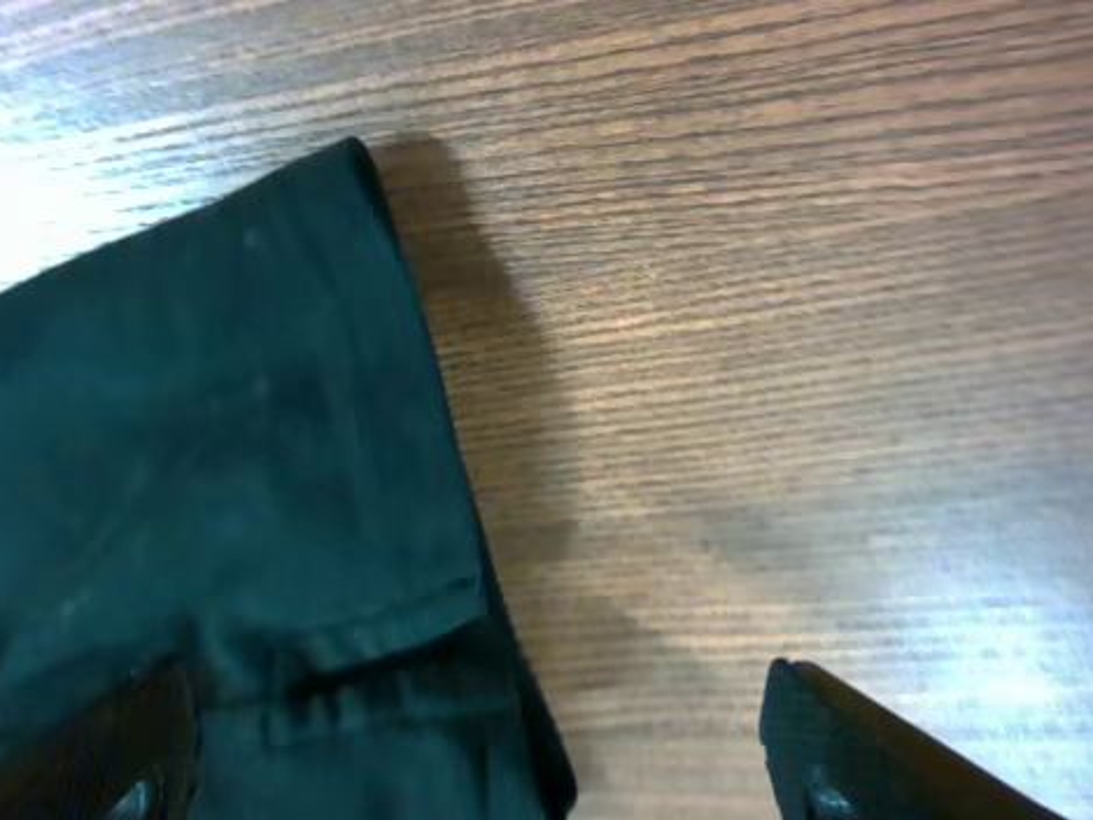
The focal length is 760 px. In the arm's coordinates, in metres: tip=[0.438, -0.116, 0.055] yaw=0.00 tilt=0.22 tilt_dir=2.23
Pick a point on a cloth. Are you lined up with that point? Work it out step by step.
Cloth: pixel (122, 476)
Spot straight below the gripper: (540, 497)
Gap right in the image: about -0.094 m
Gap up in the image: about 0.002 m
Image right, in the arm's axes = (cos(yaw), sin(yaw)) = (cos(0.00), sin(0.00)) = (1.000, 0.000)
Image up, in the arm's axes = (-sin(yaw), cos(yaw)) = (0.000, 1.000)
Move = gap right * image right + gap up * image up = -0.094 * (1.000, 0.000) + 0.002 * (0.000, 1.000) = (-0.094, 0.002) m
Goal = tip + move = (0.438, -0.116) + (-0.094, 0.002) = (0.344, -0.114) m
Length of the move = sqrt((-0.094)^2 + 0.002^2) = 0.094 m
Lined up (within 0.02 m)? 0.094 >= 0.02, so no
